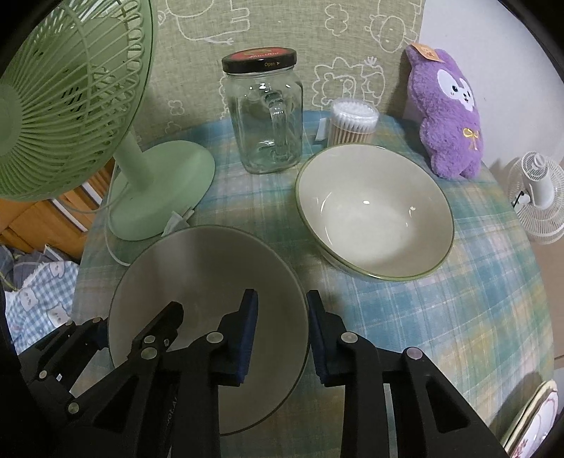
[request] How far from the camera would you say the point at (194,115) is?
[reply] ~29.2 cm
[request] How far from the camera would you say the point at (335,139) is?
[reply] ~23.2 cm
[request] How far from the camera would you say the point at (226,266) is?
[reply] ~13.9 cm
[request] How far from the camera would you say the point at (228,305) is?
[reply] ~14.8 cm
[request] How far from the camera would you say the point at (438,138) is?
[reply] ~21.8 cm
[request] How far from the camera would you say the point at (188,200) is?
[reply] ~22.7 cm
